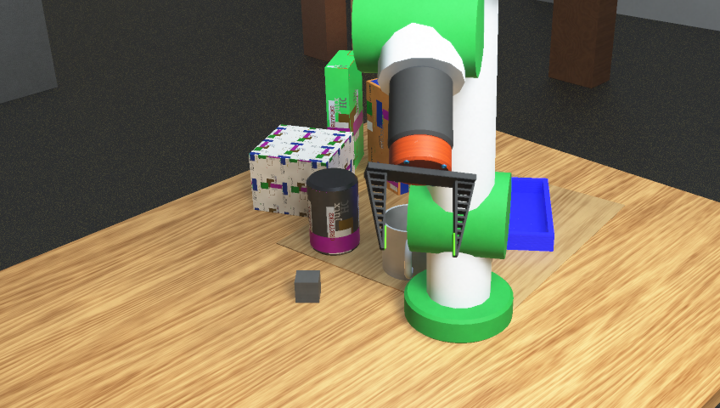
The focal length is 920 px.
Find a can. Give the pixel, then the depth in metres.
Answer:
(333, 211), 1.300 metres

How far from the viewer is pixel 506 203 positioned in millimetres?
1069

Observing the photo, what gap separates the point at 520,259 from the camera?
1.314 m

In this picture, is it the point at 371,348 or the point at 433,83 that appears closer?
the point at 433,83

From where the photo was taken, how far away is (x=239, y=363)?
3.670 feet

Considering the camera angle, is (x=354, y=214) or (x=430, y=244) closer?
(x=430, y=244)

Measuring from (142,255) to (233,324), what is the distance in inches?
9.52

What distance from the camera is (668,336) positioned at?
1.144 metres

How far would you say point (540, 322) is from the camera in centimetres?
117.7

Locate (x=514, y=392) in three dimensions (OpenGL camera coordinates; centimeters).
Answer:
(17.8, -21.6, -105.6)

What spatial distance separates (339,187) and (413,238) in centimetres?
21.8

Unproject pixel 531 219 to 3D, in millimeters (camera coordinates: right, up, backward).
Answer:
(263, -24, -1412)

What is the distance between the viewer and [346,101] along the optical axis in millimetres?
1516

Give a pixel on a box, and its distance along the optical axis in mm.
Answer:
(293, 165), 1410 mm

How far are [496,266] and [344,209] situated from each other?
229 mm

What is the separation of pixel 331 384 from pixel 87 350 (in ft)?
1.040

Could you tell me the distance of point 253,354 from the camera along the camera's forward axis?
1135 mm

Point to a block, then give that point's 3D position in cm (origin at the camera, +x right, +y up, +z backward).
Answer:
(307,286), at (-6.9, -11.0, -122.1)

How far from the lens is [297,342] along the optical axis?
45.44 inches

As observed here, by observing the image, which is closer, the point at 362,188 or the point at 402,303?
the point at 402,303
